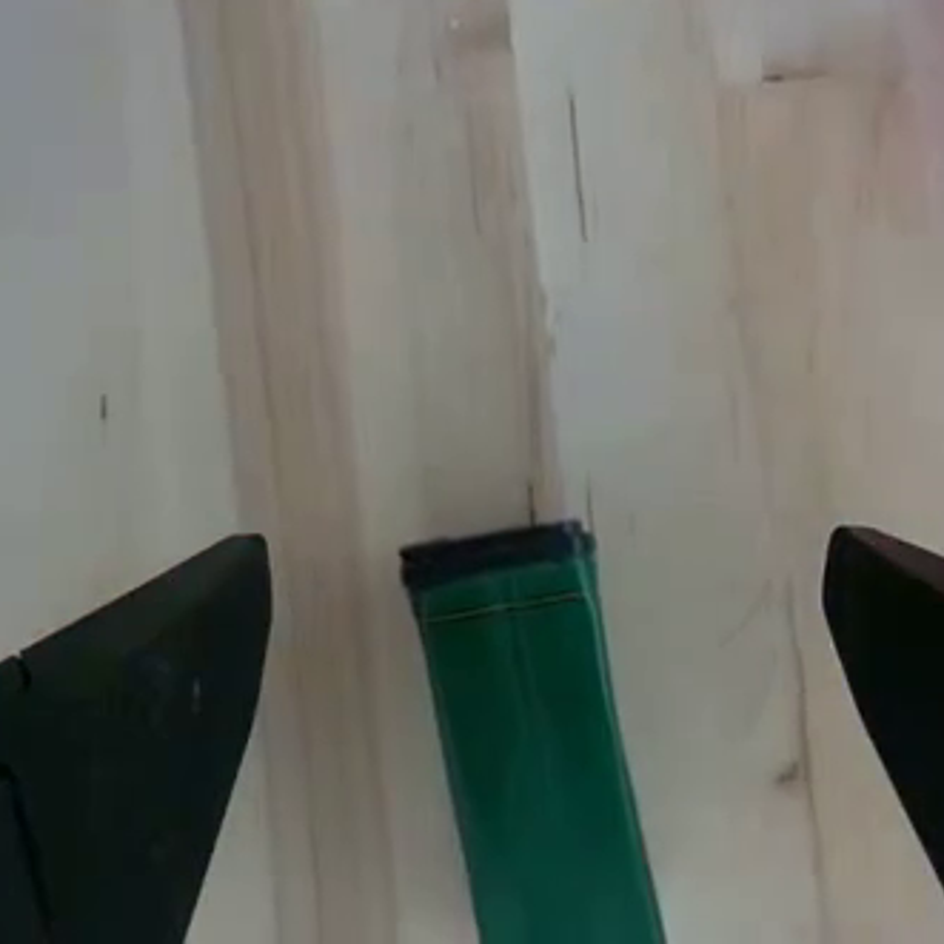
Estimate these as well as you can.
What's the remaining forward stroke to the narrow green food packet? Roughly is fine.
2 cm.
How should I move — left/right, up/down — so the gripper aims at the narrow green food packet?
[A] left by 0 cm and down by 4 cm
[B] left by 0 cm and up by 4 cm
A
